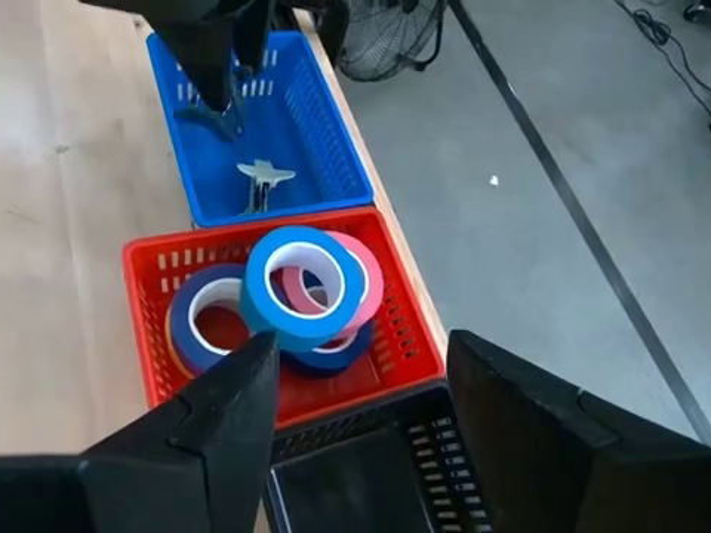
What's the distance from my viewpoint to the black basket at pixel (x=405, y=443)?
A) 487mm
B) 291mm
B
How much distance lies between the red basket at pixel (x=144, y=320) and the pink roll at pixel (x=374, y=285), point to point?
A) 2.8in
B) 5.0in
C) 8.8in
B
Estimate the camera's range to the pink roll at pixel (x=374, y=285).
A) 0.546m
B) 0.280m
B
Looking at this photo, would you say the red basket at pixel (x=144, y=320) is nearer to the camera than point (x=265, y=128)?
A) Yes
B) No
A
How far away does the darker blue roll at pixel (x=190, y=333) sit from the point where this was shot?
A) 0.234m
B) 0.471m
A
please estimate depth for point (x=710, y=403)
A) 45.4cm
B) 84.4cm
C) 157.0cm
C
